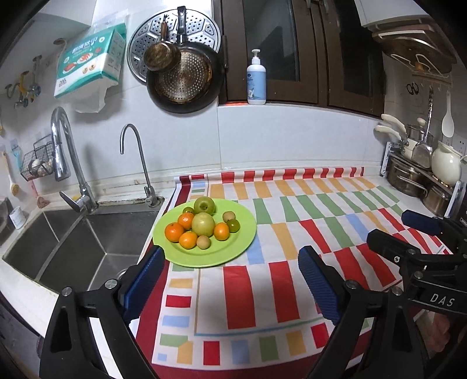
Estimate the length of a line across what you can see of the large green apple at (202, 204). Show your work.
Physical span ~ 5.0 cm
Edges: (194, 204), (215, 206)
Span in the image = sqrt((215 - 194)**2 + (206 - 204)**2) = 21 px
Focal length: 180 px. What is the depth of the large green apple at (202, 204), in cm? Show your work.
Distance from the camera = focal length * physical span / span in the image = 180 * 5.0 / 21 = 42.9 cm
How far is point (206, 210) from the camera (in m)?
0.40
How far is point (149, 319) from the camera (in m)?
0.20
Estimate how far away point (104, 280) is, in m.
0.48
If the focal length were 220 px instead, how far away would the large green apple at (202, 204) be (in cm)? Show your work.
Distance from the camera = focal length * physical span / span in the image = 220 * 5.0 / 21 = 52.4 cm
